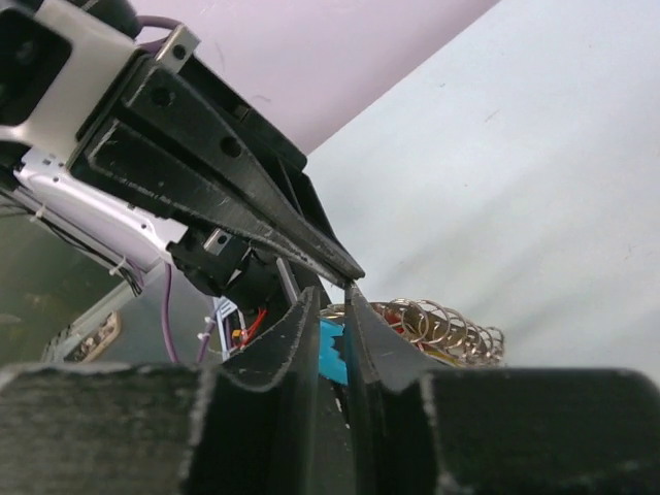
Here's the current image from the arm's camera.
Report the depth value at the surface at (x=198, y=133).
about 0.172 meters
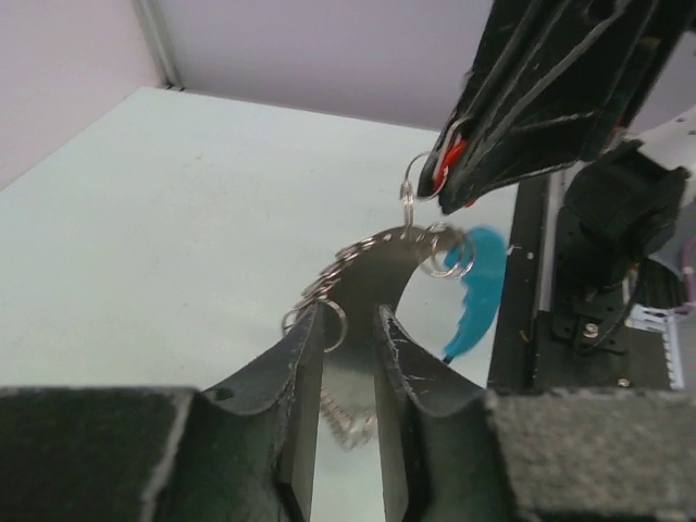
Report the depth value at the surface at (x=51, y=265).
about 0.512 meters
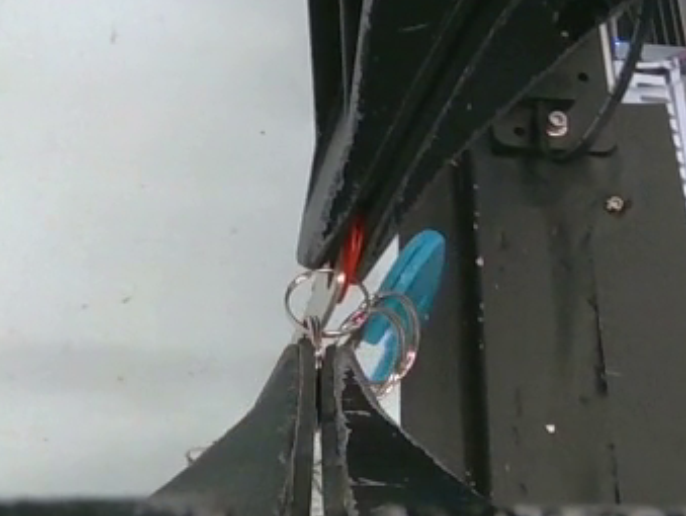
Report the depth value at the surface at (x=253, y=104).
about 0.446 meters
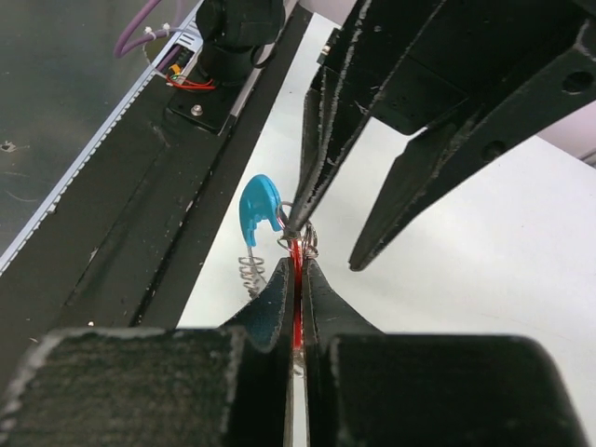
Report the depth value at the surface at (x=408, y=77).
about 0.164 meters
